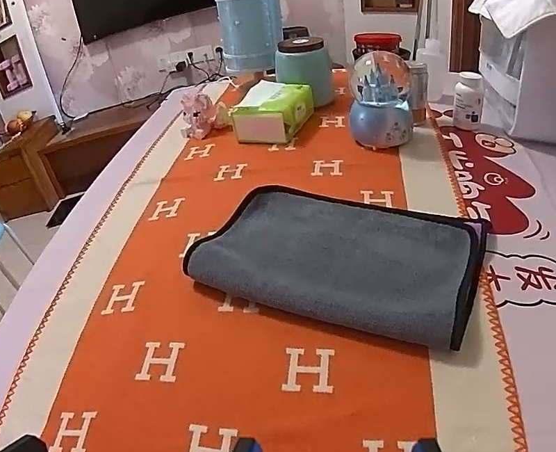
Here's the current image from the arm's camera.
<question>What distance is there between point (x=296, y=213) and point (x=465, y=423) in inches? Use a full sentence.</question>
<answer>Measured point to point, point (x=296, y=213) and point (x=465, y=423) are 12.6 inches apart.</answer>
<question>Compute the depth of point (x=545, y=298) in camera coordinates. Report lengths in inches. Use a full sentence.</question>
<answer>The camera sees point (x=545, y=298) at a depth of 14.9 inches.</answer>
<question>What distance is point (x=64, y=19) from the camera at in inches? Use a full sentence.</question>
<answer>The distance between the lens and point (x=64, y=19) is 85.5 inches.</answer>
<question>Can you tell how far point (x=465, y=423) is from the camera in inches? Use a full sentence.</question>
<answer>The range from the camera to point (x=465, y=423) is 11.4 inches.</answer>
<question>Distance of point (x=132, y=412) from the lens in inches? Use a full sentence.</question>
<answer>The camera sees point (x=132, y=412) at a depth of 13.8 inches.</answer>
